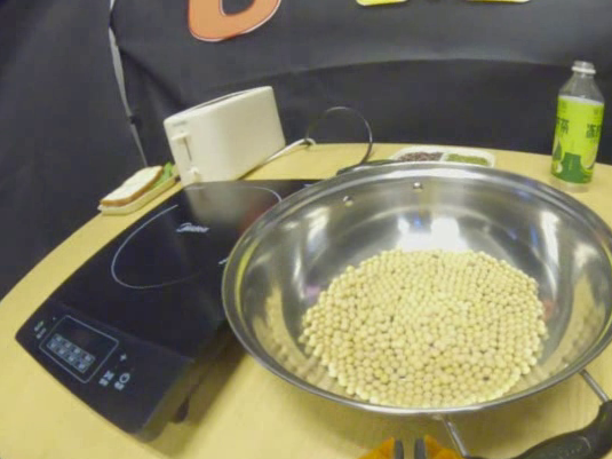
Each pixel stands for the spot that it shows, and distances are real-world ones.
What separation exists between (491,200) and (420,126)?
1.739 feet

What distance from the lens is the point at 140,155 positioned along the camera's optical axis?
114.9 cm

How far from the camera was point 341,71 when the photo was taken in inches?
31.01

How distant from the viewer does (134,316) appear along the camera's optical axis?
0.926ft

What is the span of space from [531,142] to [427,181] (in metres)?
0.523

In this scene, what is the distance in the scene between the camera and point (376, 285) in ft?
0.970

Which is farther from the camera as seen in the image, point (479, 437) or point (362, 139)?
point (362, 139)

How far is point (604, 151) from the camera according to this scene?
59.4 centimetres

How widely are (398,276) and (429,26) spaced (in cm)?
67.6

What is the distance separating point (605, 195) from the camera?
0.404m

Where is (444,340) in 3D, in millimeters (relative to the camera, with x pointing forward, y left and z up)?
(228, -93, -85)

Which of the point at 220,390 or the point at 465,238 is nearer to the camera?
the point at 220,390

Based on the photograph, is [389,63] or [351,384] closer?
[351,384]

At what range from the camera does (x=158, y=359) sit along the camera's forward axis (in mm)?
229

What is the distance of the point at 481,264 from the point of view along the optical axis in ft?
0.945

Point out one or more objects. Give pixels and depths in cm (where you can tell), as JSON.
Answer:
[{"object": "white toaster", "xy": [225, 133], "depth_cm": 62.2}, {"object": "sponge", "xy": [132, 187], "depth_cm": 70.0}, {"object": "green bottle", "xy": [578, 124], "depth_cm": 37.6}, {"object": "steel pot", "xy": [309, 259], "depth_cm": 31.9}, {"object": "black induction cooktop", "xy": [149, 276], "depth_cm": 33.6}, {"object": "small snack dish", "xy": [445, 156]}]

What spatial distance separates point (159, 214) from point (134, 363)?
0.286m

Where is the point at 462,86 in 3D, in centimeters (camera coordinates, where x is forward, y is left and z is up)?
(68.9, -30.2, 36.4)
